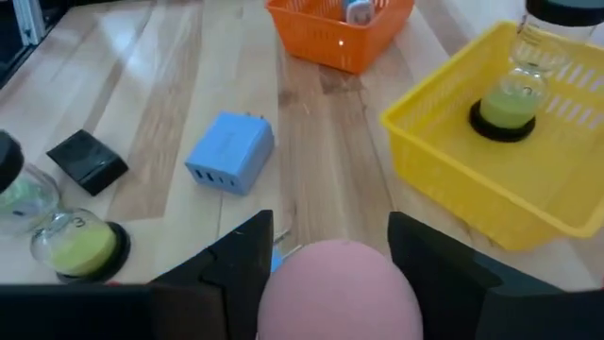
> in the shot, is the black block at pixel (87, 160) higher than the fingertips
yes
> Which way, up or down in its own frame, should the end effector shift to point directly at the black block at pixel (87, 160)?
down
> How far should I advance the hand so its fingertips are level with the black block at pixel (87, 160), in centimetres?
13.5
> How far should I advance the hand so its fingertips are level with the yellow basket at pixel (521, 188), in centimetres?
9.4
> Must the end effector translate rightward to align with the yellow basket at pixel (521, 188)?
yes
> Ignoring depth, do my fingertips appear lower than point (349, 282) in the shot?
no
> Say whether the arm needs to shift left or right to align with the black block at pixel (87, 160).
left
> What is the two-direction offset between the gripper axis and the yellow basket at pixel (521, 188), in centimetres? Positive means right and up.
(13.9, -2.7)
